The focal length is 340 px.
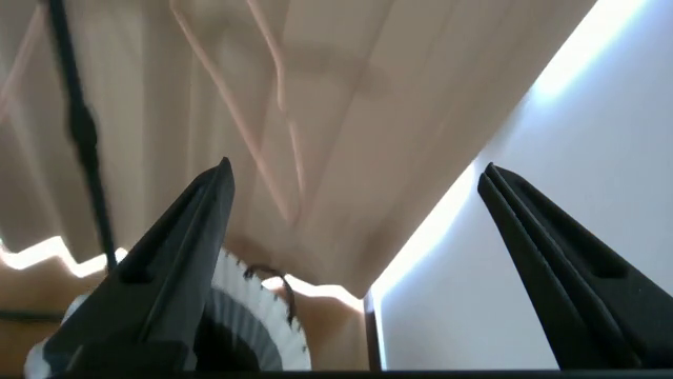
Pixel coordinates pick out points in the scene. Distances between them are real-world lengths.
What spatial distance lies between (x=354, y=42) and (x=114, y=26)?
434 millimetres

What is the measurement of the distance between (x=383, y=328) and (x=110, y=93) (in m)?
0.938

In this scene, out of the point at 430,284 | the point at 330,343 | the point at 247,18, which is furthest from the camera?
the point at 330,343

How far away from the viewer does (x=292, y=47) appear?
0.663m

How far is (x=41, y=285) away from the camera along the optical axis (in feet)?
3.006

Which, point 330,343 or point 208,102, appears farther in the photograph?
point 330,343

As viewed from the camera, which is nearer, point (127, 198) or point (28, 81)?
point (28, 81)

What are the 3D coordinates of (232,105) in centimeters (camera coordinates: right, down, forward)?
(-22.5, -18.8, 74.3)

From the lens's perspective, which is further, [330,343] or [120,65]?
[330,343]

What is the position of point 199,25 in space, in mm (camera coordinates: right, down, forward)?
(-248, -302, 613)

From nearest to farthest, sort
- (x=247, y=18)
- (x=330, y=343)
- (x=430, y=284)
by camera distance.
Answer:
(x=247, y=18), (x=430, y=284), (x=330, y=343)

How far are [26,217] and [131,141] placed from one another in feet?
1.420

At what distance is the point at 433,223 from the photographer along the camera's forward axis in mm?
867

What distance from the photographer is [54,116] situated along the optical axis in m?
0.717

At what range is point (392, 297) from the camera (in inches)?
39.90

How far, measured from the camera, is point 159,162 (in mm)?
834

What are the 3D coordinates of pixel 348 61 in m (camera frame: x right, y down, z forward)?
(0.027, -0.266, 0.694)

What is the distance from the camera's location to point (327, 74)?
0.712 m

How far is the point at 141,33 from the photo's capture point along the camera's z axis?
1.988 feet

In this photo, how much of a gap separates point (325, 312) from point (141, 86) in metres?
0.918

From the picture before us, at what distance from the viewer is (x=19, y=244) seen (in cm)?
95.0

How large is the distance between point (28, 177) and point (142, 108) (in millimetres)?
372

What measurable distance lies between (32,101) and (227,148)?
398mm
